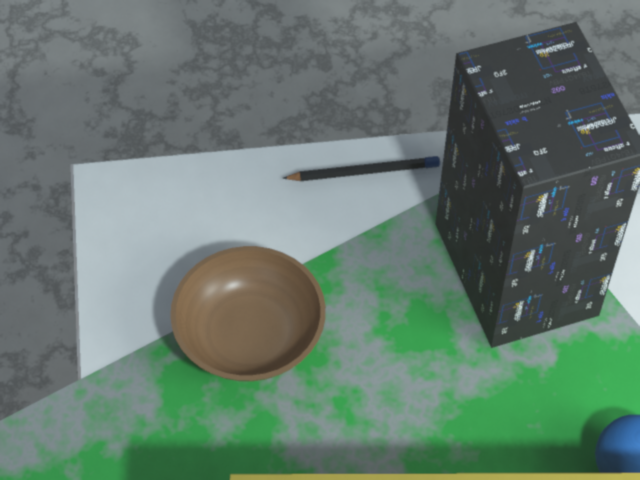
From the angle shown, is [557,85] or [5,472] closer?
[557,85]

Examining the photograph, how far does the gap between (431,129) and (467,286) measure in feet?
2.949

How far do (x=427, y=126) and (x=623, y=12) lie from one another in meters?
0.299

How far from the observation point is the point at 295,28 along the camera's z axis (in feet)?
6.133

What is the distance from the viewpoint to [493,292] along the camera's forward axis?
2.805 feet

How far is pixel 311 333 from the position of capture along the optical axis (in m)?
0.878

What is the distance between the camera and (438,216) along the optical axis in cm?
92.4

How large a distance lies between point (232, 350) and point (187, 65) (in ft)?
3.265

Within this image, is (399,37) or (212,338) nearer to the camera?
(212,338)

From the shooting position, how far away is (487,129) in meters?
0.786

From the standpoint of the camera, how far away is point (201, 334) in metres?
0.888

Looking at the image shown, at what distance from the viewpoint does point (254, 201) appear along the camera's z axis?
3.106 feet

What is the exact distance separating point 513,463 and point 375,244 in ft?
0.523

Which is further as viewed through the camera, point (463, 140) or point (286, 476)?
point (463, 140)

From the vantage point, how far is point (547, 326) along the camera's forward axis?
0.891m

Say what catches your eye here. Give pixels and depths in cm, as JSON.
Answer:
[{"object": "bowl", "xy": [248, 313], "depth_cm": 89.8}]

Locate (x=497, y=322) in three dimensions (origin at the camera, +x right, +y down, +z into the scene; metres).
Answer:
(0.098, 0.046, 0.866)

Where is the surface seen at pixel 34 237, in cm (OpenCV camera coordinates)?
(-31.2, -0.3, 170.6)
